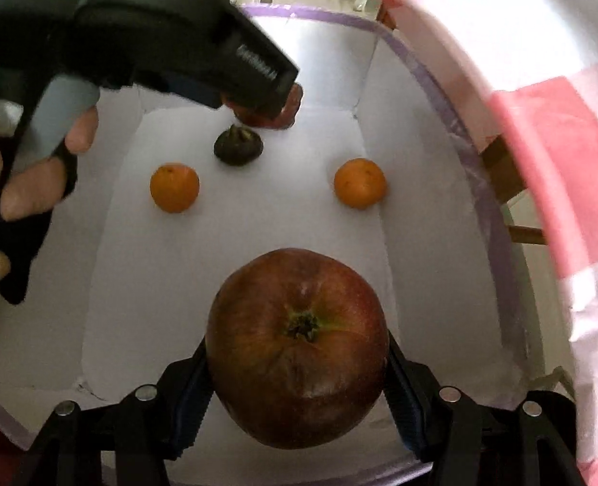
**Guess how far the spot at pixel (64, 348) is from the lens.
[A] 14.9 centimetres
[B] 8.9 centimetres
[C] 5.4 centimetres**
[A] 14.9 centimetres

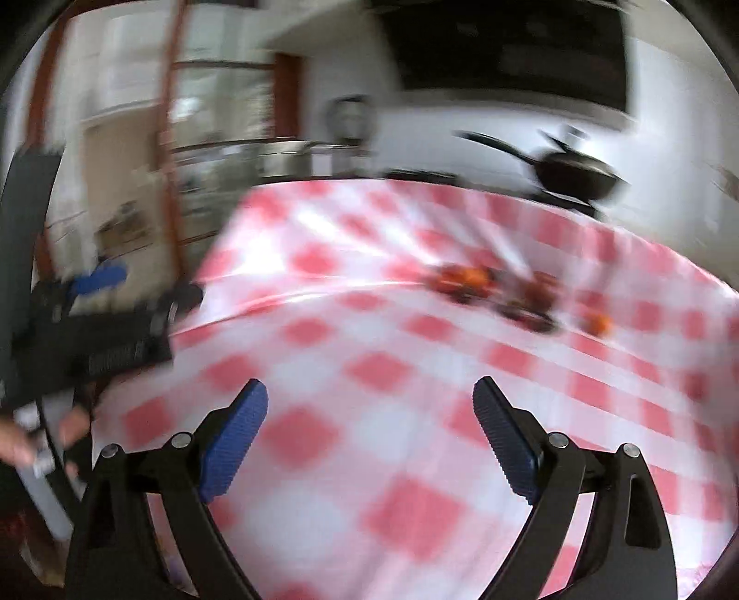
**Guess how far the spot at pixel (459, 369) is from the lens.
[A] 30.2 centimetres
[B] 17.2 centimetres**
[A] 30.2 centimetres

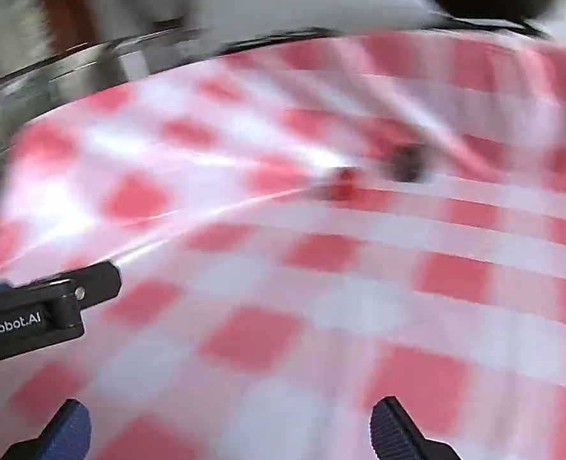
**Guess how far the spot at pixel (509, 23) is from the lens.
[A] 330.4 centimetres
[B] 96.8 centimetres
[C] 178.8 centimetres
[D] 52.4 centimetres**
[D] 52.4 centimetres

